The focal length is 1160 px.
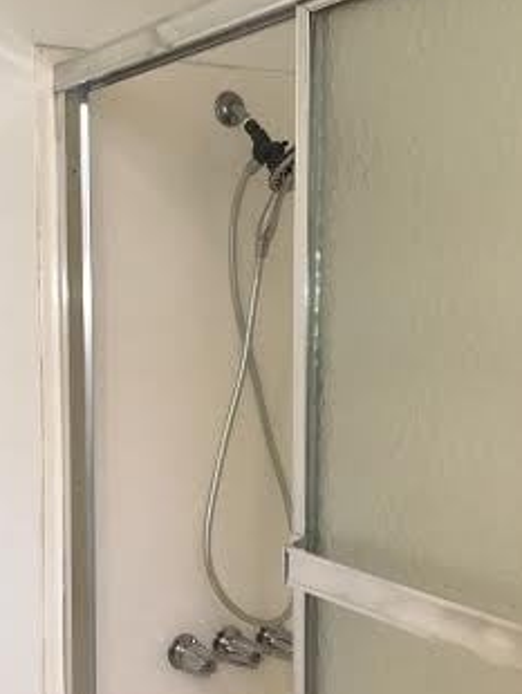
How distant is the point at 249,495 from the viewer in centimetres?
236

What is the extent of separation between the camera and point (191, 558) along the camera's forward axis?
2.30 meters

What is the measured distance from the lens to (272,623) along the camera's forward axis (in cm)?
231

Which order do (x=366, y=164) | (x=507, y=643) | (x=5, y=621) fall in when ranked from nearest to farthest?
(x=507, y=643) → (x=366, y=164) → (x=5, y=621)

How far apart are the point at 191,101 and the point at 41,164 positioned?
0.34 meters

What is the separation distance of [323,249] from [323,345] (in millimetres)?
125

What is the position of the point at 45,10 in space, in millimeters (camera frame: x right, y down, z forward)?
(-384, -598, 2093)

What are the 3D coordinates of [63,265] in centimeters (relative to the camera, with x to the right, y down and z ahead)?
(-36, -15, 212)

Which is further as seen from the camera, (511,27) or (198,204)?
(198,204)

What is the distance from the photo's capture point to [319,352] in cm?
154

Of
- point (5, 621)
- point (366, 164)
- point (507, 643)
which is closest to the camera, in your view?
point (507, 643)

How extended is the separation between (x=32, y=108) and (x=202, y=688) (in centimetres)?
118

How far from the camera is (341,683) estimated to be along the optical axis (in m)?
1.52

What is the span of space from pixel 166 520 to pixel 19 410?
39cm

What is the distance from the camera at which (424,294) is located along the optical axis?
1.41m

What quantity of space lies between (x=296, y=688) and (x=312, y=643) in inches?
2.6

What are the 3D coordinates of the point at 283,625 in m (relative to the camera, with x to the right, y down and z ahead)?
(0.05, 0.56, 2.30)

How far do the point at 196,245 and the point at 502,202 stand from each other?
1.05m

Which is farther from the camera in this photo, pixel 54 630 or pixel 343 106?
pixel 54 630

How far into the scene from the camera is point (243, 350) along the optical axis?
232 cm

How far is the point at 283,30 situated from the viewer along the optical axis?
2.30 meters

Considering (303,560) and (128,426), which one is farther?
(128,426)

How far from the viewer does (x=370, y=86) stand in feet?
4.79
